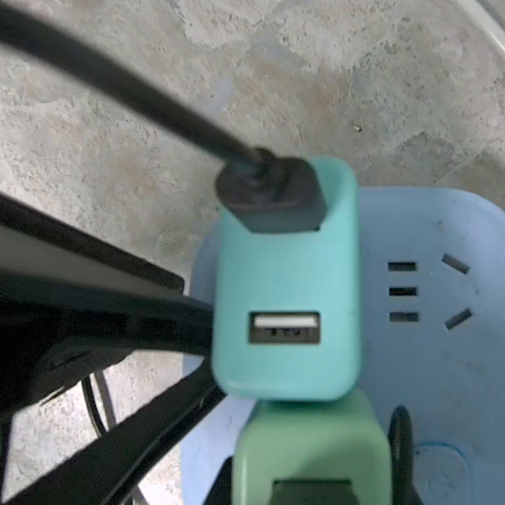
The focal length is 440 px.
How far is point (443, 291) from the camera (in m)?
0.116
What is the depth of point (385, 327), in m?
0.114
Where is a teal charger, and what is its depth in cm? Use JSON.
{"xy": [289, 278], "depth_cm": 7.3}
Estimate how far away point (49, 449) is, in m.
0.152
